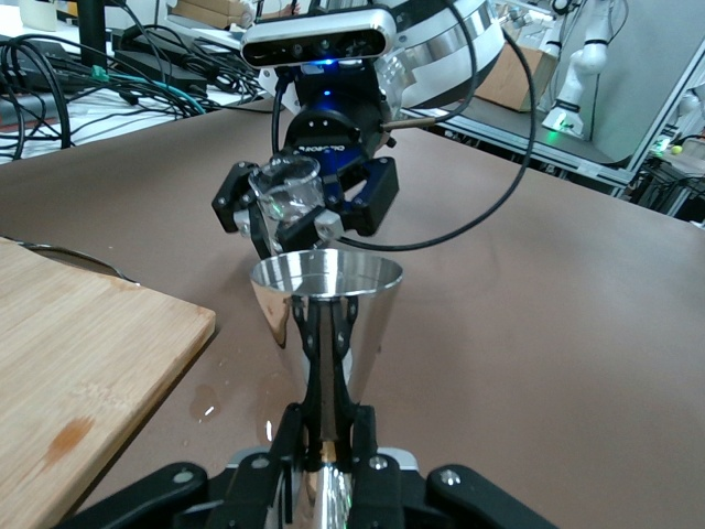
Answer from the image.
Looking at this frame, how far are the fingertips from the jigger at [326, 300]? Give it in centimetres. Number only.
7.0

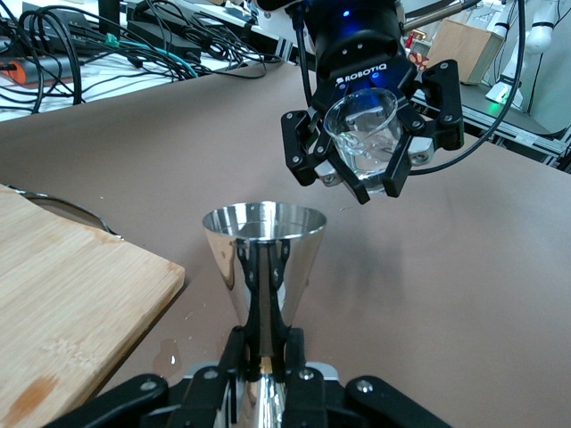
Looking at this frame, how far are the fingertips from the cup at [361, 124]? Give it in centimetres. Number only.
17.2

